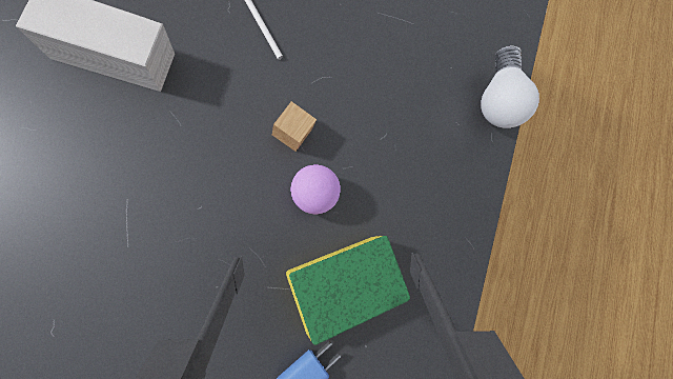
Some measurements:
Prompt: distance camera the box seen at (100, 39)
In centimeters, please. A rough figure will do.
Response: 24 cm

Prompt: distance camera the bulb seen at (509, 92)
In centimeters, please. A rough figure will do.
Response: 32 cm

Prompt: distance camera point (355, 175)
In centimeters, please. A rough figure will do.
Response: 32 cm

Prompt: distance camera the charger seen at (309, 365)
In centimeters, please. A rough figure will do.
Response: 26 cm

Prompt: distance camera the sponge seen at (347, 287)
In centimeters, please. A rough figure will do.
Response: 26 cm

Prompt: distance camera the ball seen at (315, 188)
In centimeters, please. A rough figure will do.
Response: 26 cm

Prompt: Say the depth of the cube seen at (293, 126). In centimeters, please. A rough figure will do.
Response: 28 cm

